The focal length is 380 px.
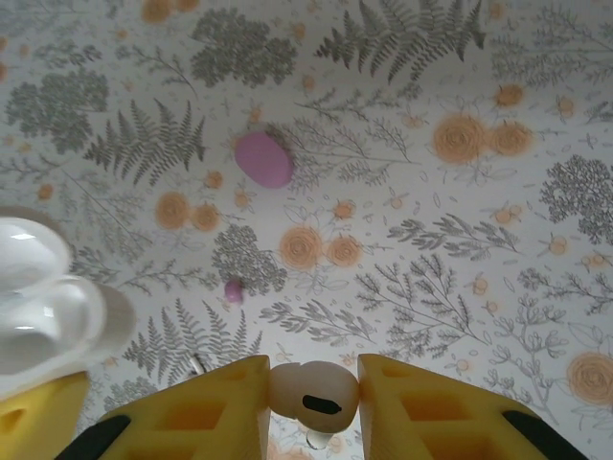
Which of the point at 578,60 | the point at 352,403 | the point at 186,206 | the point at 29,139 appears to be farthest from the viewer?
the point at 29,139

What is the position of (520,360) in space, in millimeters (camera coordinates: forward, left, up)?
(302, -172, -107)

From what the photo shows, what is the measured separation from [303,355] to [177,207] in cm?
19.9

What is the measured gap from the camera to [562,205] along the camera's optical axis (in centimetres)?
30.5

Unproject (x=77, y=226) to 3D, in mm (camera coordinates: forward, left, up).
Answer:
(424, 266, 4)

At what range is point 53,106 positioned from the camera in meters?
0.452

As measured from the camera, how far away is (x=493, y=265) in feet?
1.029

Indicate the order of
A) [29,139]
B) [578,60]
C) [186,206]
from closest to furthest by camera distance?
1. [578,60]
2. [186,206]
3. [29,139]

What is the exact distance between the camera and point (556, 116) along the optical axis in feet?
1.028

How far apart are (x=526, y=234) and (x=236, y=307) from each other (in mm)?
269

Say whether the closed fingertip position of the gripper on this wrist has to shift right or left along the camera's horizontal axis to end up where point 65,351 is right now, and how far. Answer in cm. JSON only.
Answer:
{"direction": "left", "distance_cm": 6.0}

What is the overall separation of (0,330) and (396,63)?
0.355 metres

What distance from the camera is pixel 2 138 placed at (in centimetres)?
46.7

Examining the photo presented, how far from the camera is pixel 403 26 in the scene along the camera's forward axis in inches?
13.92

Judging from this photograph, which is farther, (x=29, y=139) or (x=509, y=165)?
(x=29, y=139)

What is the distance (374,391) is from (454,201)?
28.5cm

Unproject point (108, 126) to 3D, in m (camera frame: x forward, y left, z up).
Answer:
(0.427, 0.231, 0.118)

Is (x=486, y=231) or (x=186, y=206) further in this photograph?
(x=186, y=206)

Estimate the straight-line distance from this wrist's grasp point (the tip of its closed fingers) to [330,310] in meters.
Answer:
0.254

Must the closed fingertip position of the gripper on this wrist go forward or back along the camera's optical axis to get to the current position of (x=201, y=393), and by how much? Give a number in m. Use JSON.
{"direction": "back", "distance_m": 0.022}

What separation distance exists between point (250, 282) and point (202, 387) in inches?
11.64

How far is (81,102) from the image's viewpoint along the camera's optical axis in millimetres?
441

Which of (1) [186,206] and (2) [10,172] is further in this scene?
(2) [10,172]

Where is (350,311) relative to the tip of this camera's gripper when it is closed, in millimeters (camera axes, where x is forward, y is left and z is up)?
(246, -36, -39)

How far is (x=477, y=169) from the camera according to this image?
0.325 m

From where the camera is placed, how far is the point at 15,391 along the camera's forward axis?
0.092 meters

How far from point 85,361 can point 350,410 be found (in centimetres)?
7.0
